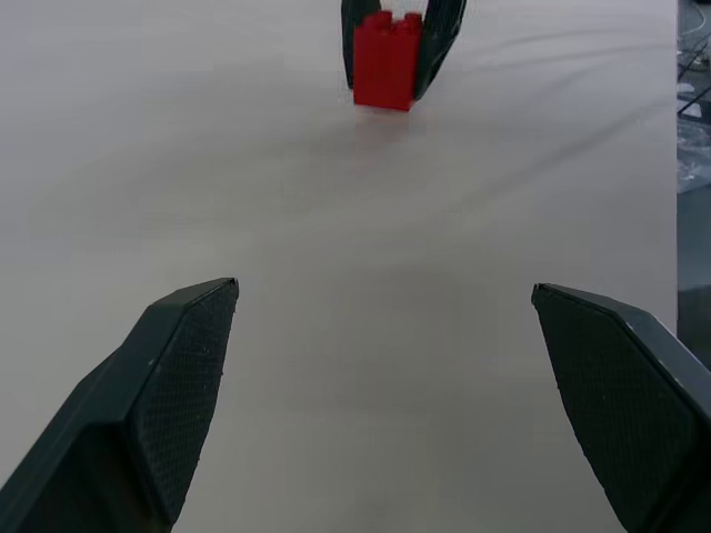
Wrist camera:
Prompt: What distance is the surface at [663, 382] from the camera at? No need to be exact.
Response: about 6cm

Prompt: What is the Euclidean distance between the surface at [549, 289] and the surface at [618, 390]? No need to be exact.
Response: about 3cm

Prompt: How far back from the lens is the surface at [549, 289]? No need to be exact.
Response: about 10cm

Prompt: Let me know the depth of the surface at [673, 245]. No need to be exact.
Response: about 19cm

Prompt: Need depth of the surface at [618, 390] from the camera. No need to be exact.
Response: about 7cm

